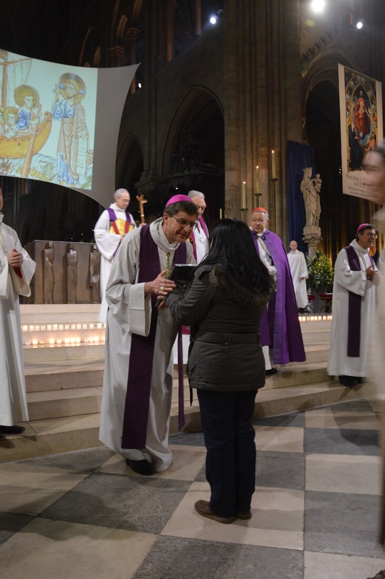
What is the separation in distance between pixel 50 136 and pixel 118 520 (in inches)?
339

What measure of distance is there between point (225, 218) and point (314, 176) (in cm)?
1310

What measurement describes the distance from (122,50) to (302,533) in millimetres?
22873

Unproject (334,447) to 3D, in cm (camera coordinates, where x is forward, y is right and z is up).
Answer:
(353, 105, -116)

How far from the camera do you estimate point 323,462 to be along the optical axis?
320 cm

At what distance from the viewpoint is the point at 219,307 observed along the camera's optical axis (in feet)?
7.61

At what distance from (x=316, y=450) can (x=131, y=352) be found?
1547mm

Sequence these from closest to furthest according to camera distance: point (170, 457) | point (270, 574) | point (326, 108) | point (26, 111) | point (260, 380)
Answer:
1. point (270, 574)
2. point (260, 380)
3. point (170, 457)
4. point (26, 111)
5. point (326, 108)

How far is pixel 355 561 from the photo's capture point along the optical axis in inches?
77.0

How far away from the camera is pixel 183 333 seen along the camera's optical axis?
183 inches

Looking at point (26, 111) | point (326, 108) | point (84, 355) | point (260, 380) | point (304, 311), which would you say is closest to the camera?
point (260, 380)

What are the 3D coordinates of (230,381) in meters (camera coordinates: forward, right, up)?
(2.27, 0.18, -0.44)

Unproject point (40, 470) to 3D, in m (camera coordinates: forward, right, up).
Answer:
(3.03, -0.96, -1.15)

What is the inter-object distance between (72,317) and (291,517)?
5085mm

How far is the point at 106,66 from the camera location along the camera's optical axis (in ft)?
71.0

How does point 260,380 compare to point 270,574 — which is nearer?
point 270,574

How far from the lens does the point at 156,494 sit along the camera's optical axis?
2.68 m

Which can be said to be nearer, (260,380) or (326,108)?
(260,380)

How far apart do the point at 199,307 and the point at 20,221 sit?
3241cm

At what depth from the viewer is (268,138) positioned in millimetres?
13867

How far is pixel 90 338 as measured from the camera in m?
6.10

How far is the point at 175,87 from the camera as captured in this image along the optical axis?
18141mm

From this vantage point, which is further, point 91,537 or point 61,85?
point 61,85
